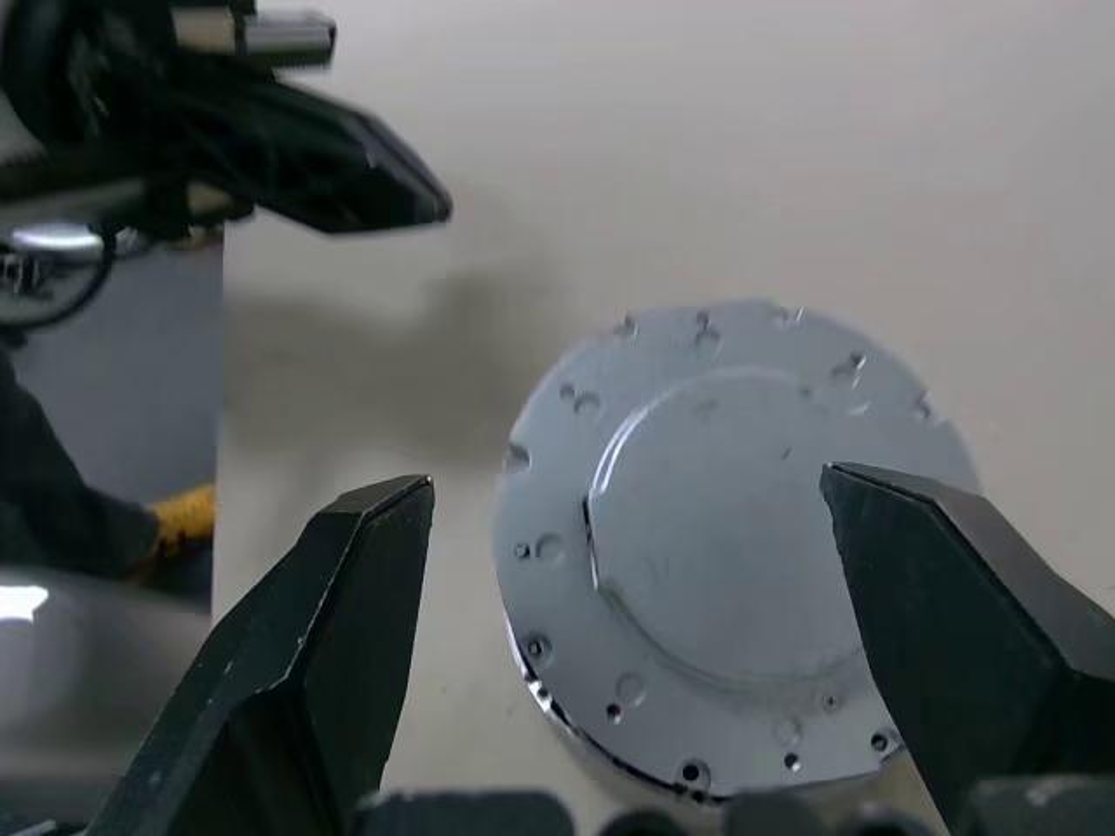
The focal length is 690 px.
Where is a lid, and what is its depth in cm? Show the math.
Position in the image: (732, 539)
Edges: (650, 781), (790, 307)
Apparent size = √((790 - 650)² + (781 - 307)²) = 494 px
Real size ≈ 8.5 cm
Distance from the camera = focal length × real size / apparent size = 690 × 8.5 / 494 = 11.9 cm
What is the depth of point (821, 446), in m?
0.11
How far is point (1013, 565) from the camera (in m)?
0.07
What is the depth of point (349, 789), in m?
0.07
